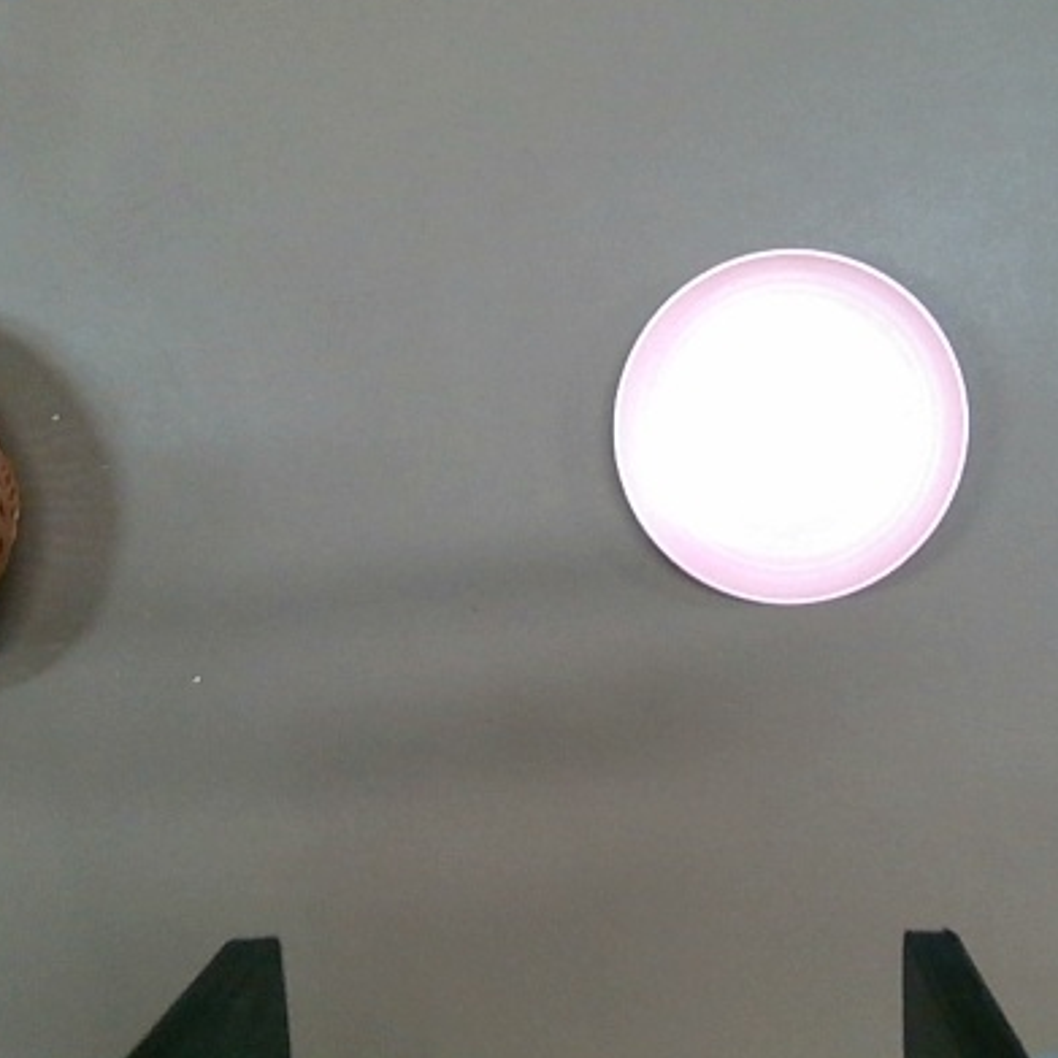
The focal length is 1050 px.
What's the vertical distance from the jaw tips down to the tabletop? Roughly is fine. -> 464 mm
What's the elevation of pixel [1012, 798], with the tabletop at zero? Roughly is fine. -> 0 mm
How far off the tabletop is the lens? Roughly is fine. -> 614 mm
